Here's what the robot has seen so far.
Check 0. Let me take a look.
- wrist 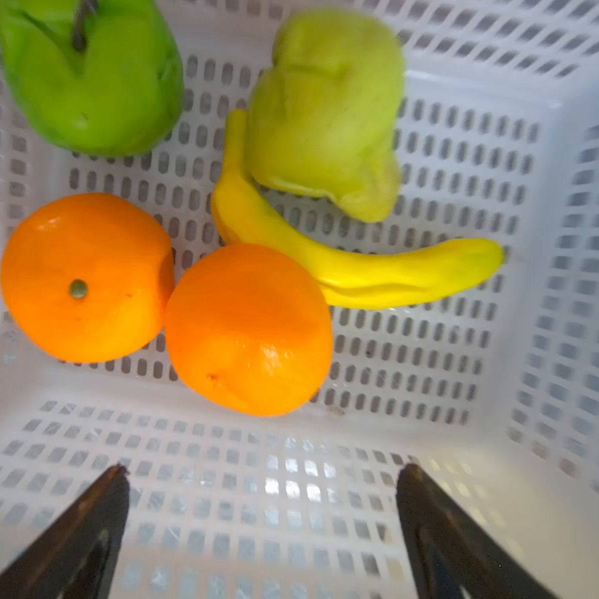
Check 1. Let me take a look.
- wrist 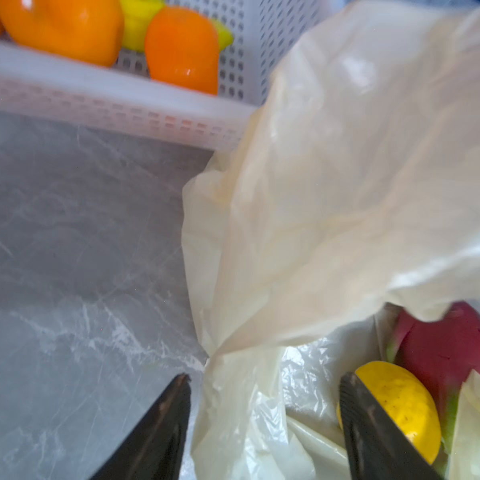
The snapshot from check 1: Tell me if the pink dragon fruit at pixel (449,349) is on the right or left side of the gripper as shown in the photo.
right

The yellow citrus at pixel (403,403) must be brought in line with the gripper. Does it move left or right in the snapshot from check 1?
left

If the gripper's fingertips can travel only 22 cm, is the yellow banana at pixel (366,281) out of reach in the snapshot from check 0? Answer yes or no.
no

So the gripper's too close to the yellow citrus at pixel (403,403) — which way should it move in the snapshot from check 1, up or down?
up

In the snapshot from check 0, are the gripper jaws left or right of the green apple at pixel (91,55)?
right

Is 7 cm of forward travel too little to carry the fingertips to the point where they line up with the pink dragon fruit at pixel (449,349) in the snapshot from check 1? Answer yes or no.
yes

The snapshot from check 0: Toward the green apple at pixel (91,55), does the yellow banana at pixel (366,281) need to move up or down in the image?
up

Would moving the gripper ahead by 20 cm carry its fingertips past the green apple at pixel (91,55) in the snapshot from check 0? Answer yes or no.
yes

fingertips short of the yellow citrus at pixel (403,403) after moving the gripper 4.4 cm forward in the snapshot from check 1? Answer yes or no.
yes

